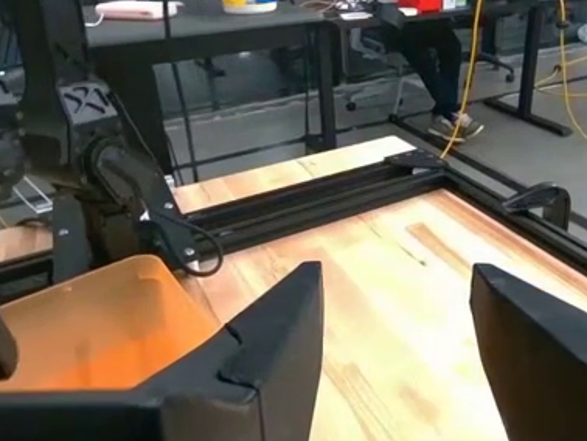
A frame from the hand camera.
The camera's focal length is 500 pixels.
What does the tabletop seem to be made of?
It seems to be made of light-coloured wood.
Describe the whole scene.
A dark two-fingered gripper is held over a pale wooden work surface with a black frame around it. An orange bin and part of a black robot arm are on the left. Behind them are dark desks, a yellow cable and the legs of someone sitting down.
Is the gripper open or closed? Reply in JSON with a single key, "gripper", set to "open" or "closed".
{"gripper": "open"}
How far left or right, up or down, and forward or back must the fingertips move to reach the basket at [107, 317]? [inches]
left 8.2 in; down 6.9 in; forward 9.4 in
